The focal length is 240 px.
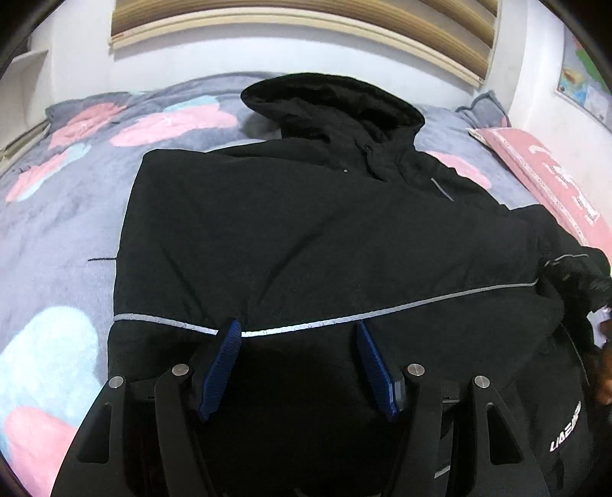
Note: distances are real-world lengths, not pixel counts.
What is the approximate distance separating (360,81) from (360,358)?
372 millimetres

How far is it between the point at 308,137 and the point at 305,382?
0.890 ft

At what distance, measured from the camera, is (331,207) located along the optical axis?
15.3 cm

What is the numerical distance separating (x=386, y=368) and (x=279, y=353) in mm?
49

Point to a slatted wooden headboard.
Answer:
(306, 15)

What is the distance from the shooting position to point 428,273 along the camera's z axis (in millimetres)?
138

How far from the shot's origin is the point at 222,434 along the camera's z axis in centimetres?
7.4

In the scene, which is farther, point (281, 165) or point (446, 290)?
point (281, 165)

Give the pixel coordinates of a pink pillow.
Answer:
(554, 179)

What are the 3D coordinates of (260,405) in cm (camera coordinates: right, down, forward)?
(-1.7, 6.0, 8.6)

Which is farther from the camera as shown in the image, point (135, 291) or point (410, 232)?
point (410, 232)

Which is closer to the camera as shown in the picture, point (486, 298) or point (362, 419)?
point (362, 419)

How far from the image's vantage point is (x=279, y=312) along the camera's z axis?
11.5 centimetres

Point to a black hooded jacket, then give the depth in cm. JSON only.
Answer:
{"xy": [306, 229], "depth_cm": 14.1}

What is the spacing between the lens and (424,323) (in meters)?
0.12

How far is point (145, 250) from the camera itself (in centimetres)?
11.3

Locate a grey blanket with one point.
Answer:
[57, 229]

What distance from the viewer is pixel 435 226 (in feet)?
0.53

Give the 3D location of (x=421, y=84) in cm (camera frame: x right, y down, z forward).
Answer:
(43.9, -64.6, 59.4)

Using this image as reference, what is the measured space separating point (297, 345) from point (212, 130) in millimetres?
326

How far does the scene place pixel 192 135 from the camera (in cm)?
27.6
